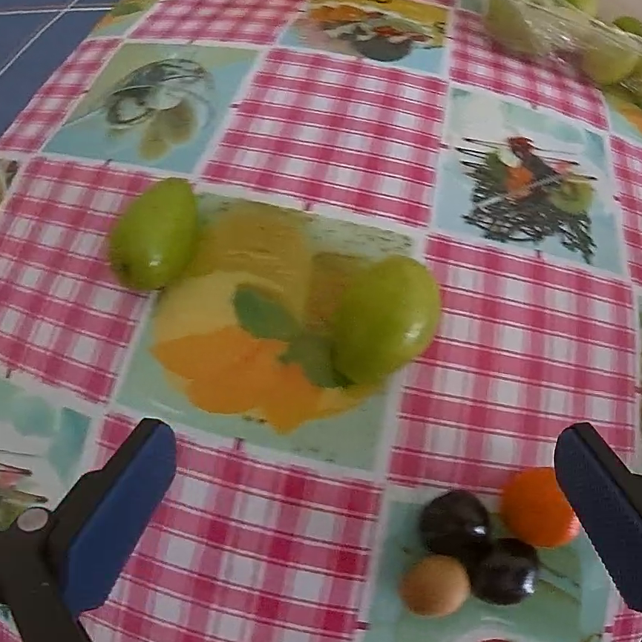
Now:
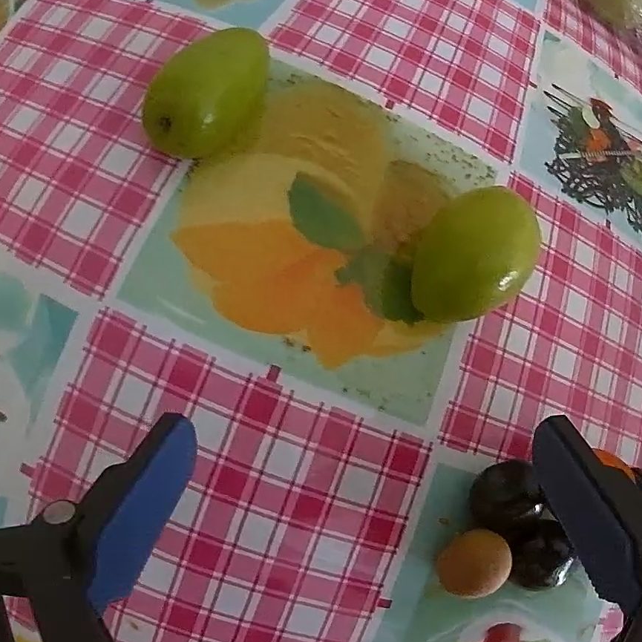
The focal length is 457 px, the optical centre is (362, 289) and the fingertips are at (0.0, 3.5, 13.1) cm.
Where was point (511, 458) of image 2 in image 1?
[462, 487]
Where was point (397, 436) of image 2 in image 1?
[349, 482]
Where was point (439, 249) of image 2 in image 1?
[348, 322]
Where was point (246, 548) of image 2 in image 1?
[235, 584]
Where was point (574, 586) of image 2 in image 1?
[567, 600]
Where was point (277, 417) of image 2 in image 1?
[246, 477]
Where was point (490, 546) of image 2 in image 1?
[442, 568]
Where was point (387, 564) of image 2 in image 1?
[359, 591]
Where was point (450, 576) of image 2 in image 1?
[409, 595]
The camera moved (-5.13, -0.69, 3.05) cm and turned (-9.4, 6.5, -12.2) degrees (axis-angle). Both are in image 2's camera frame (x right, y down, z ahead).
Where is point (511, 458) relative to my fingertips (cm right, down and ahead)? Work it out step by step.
In image 1: (462, 487)
Lens distortion: large, but it mostly cancels out here
Corrected for the turn = (462, 487) rotated by (9.4, -6.5, 12.2) degrees = (372, 412)
Parallax in x = 372 - 511 = -139 px
Pixels from centre = 372 - 362 = 10 px
Depth = (focal length * move right - pixels from centre * move ahead) / parallax = (457 * (-5.13) - 10 * 3.05) / (-139) = (-2344.41 - 30.5) / (-139) = -2374.91 / (-139) = 17.1 cm
Right of the camera: about 6.1 cm
Down from the camera: about 6.9 cm
From the fingertips = (right, down, depth) - fingertips = (6.1, 6.9, 17.1) - (0.0, 3.5, 13.1) = (6.1, 3.4, 4.0) cm
Is that point where the fingertips would close? no
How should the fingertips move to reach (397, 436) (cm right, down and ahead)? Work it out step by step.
In image 1: (349, 482)
Lens distortion: small
Corrected for the turn = (349, 482) rotated by (9.4, -6.5, 12.2) degrees = (268, 389)
Parallax in x = 268 - 397 = -129 px
Pixels from centre = 268 - 362 = -94 px
Depth = (focal length * move right - pixels from centre * move ahead) / parallax = (457 * (-5.13) - (-94) * 3.05) / (-129) = (-2344.41 - (-286.7)) / (-129) = -2057.71 / (-129) = 16.0 cm
Right of the camera: about 1.3 cm
Down from the camera: about 5.3 cm
From the fingertips = (right, down, depth) - fingertips = (1.3, 5.3, 16.0) - (0.0, 3.5, 13.1) = (1.3, 1.8, 2.9) cm
Is that point where the fingertips would close? no
